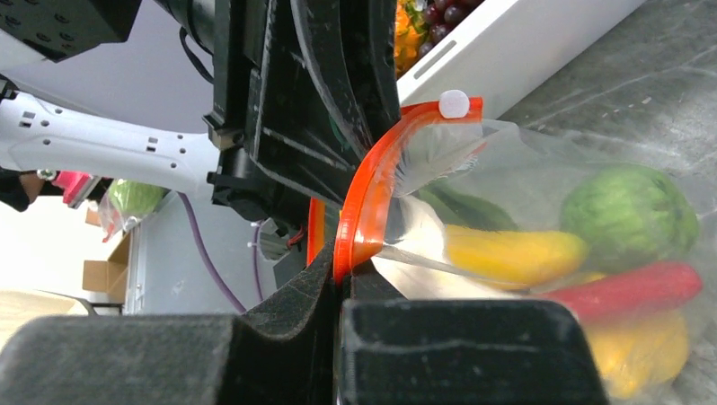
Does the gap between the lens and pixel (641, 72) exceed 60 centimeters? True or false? False.
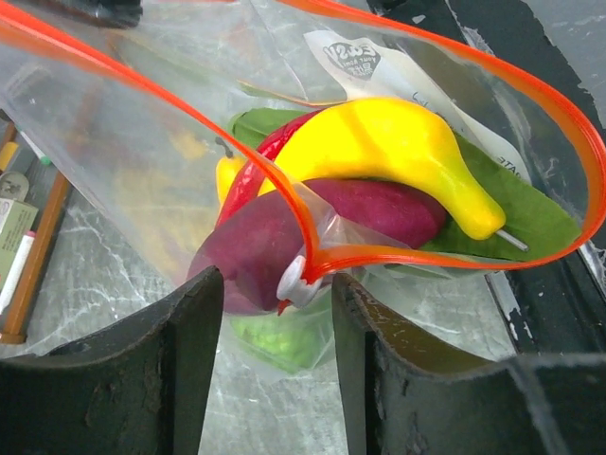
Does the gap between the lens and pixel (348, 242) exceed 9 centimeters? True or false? True.
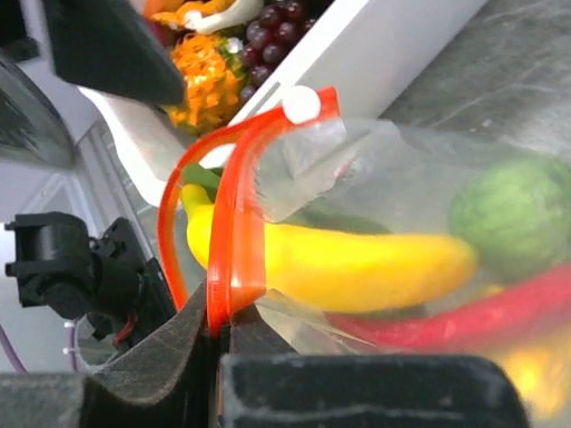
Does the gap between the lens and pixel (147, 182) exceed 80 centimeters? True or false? False.
